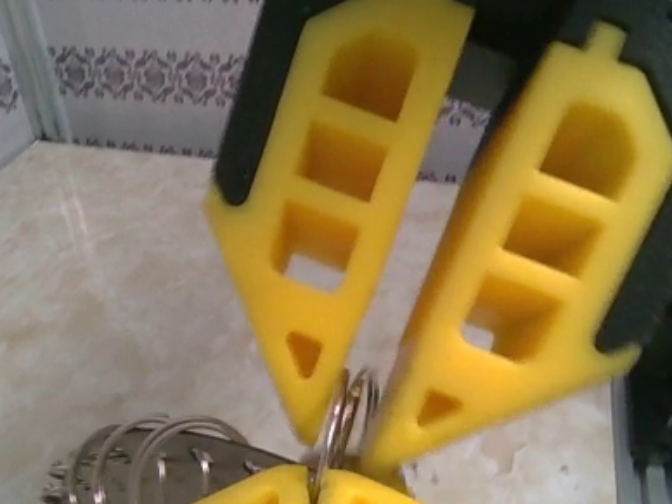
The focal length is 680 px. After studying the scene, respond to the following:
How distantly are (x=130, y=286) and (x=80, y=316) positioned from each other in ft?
0.180

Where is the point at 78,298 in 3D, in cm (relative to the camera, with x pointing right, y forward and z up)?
(-23.8, 61.9, -4.3)

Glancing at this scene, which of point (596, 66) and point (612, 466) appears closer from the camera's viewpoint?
point (596, 66)

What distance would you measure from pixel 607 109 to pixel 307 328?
48 mm

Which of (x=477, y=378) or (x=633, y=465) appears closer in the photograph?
(x=477, y=378)

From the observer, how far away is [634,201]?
8.7 centimetres

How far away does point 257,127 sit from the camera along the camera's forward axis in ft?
0.300

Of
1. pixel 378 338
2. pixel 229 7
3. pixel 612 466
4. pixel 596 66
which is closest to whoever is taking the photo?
pixel 596 66

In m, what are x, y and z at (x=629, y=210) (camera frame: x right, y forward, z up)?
(0.037, 0.088, 0.005)

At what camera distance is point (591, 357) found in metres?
0.091

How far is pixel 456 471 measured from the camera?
0.457m

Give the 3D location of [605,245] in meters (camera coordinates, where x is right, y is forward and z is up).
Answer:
(0.034, 0.088, 0.001)

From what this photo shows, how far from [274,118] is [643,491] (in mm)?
445

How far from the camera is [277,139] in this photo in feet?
0.300

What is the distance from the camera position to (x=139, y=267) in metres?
0.656

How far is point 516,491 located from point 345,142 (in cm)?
40.6

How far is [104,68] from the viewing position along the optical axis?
89.1 cm

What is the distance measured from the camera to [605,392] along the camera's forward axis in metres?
0.510

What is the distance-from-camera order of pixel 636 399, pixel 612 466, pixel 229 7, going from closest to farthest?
pixel 612 466 → pixel 636 399 → pixel 229 7

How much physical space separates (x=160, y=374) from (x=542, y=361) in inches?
19.08

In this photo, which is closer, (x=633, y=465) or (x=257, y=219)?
(x=257, y=219)

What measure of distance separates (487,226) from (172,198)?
706 mm

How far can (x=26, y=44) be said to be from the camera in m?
0.880
